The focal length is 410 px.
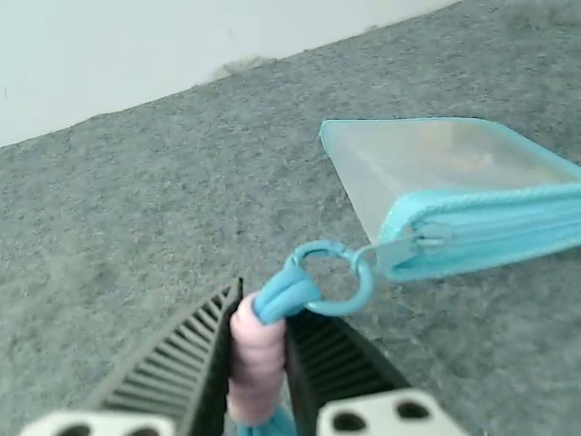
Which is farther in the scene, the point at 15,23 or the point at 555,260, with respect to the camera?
the point at 15,23

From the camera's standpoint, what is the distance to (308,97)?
37.7 centimetres

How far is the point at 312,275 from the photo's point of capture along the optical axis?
24.4cm

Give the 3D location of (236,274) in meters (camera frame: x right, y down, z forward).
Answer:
(-0.033, 0.035, 0.255)

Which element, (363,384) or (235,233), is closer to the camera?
(363,384)

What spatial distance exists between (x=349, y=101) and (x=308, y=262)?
6.85 inches

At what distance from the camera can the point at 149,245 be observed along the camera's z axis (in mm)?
288

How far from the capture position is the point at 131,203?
0.32 meters

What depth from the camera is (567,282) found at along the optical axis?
212mm

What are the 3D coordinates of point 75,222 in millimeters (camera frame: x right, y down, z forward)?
(-166, 4, 320)

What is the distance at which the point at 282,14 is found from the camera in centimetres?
40.5

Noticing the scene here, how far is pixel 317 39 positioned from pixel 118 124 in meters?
0.22

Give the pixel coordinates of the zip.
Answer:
[490,228]

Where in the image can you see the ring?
(331, 277)

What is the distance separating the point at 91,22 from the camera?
367 millimetres

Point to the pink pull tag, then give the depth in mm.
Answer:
(255, 349), 106 mm

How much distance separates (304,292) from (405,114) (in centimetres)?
26.4

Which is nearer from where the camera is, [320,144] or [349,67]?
[320,144]

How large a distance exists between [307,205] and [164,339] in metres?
0.20

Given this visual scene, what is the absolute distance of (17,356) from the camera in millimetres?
246
